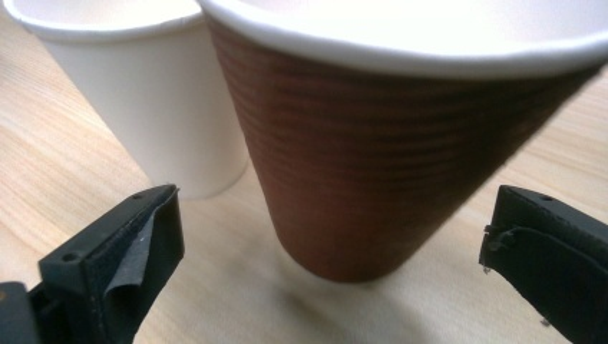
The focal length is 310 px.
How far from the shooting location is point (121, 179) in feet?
0.55

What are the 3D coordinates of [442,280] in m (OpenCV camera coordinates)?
(0.059, 0.046, 0.131)

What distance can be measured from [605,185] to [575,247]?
14.0 cm

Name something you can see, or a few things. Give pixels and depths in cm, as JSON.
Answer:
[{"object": "smaller white cup", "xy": [155, 101], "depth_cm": 10.5}, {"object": "brown cup", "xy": [373, 165], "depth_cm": 5.9}]

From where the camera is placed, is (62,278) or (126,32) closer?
(62,278)

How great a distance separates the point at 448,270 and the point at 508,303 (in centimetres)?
2.5

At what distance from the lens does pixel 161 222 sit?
7.6cm

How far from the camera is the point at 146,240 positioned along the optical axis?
0.07 metres

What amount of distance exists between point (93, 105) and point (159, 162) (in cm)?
3.3

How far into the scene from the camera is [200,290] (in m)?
0.13

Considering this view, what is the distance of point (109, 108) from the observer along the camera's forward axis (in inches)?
4.26

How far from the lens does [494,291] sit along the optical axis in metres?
0.13

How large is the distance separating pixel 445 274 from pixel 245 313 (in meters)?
0.09

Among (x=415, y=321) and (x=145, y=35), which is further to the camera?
(x=415, y=321)

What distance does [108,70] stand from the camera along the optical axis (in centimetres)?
9.4

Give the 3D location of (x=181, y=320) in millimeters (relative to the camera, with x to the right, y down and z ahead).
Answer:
(-47, 58, 120)

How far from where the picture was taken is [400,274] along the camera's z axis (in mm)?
133

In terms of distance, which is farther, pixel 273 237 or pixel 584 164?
pixel 584 164
